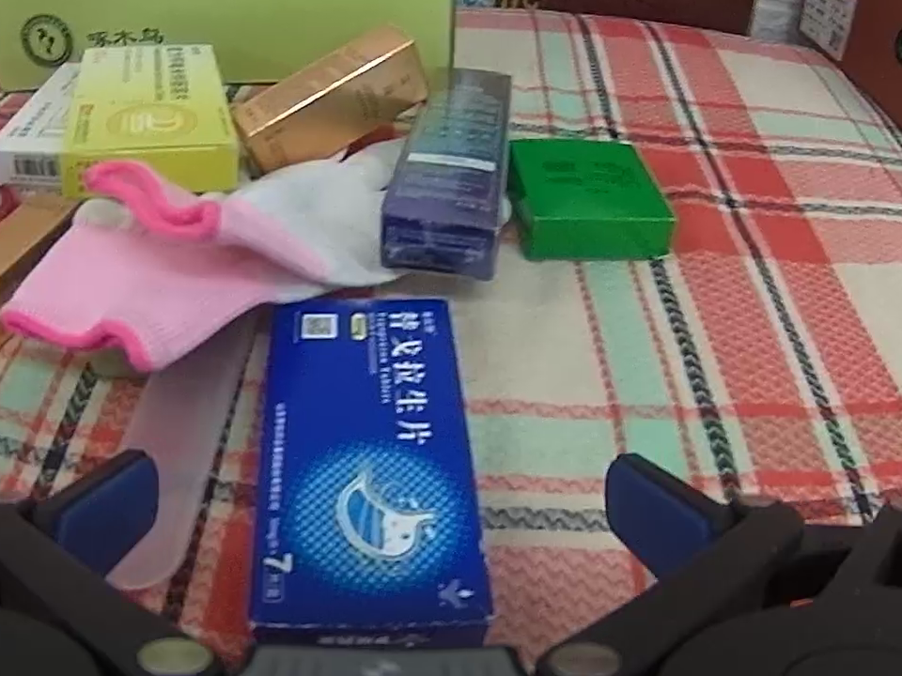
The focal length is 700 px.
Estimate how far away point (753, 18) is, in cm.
46.3
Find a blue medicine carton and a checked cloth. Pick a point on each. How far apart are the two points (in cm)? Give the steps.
Blue medicine carton: at (368, 515), depth ≈ 16.4 cm
Checked cloth: at (870, 316), depth ≈ 24.2 cm
Offset across the image ≈ 21.5 cm
Depth offset = 24.2 - 16.4 = 7.8 cm
Straight-line distance = sqrt(offset across the image^2 + depth offset^2) = sqrt(21.5^2 + 7.8^2) = 22.9 cm
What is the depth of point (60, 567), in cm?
6.9
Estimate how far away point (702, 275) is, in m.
0.26
